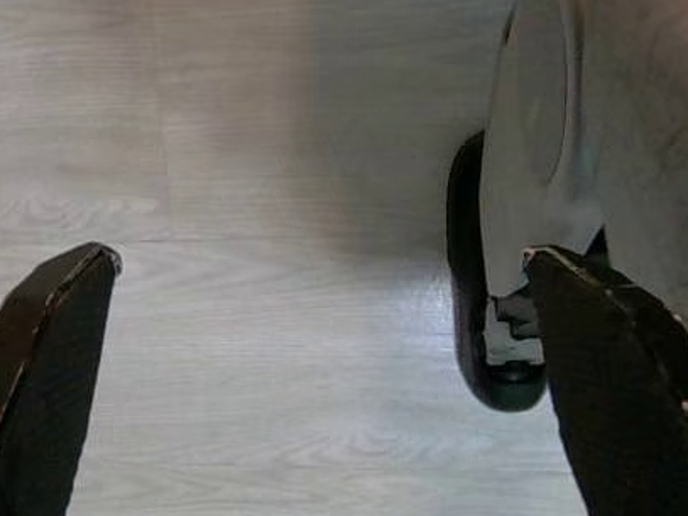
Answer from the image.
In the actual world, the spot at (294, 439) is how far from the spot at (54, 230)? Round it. 0.26 metres
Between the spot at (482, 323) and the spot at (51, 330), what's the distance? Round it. 0.42 metres
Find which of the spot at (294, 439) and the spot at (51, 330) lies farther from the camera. the spot at (294, 439)
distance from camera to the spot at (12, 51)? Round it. 0.50 metres
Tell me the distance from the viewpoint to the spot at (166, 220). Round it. 0.52 metres
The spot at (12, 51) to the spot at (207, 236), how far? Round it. 0.21 metres
